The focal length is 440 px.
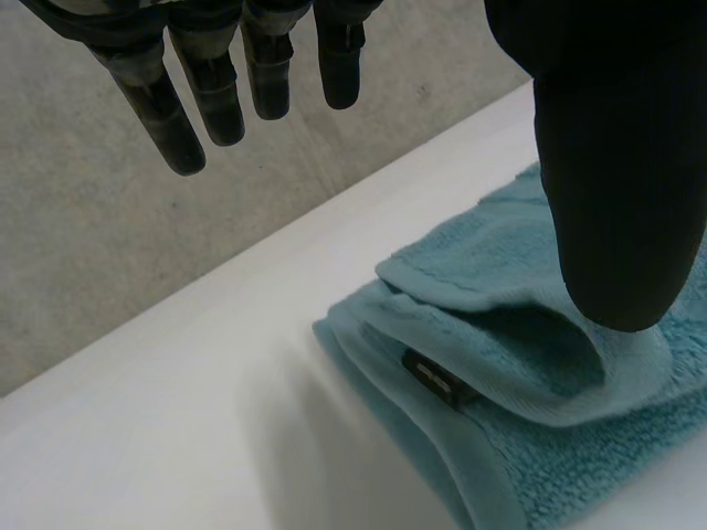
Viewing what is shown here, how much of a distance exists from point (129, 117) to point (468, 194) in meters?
0.43

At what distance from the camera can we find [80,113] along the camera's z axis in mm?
522

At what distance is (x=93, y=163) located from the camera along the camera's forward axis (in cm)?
53.9

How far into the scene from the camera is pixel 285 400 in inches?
12.17

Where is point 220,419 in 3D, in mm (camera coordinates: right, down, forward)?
(-98, 110, 316)

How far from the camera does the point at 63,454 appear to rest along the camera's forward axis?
360mm

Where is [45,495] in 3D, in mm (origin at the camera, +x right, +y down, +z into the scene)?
(-229, 169, 320)

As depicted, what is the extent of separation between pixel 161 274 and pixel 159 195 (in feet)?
0.35

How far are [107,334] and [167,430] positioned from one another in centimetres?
31.9

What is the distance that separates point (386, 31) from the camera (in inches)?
25.61

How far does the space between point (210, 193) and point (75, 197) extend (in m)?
0.16

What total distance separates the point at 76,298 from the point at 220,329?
0.832 ft

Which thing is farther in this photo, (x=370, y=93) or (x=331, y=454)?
(x=370, y=93)

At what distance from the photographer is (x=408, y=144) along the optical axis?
27.79 inches

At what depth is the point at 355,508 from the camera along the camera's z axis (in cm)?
22.0

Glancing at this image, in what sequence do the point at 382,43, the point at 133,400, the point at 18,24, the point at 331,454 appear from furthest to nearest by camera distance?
the point at 382,43, the point at 18,24, the point at 133,400, the point at 331,454

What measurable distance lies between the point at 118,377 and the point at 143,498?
0.21 m

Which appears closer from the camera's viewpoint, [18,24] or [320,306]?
[320,306]

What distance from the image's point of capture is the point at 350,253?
0.48 m

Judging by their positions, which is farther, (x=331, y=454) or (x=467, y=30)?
(x=467, y=30)

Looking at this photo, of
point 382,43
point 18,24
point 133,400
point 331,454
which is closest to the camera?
point 331,454

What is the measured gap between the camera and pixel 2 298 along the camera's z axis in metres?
0.53

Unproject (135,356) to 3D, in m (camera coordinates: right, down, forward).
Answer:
(-0.241, 0.096, 0.475)
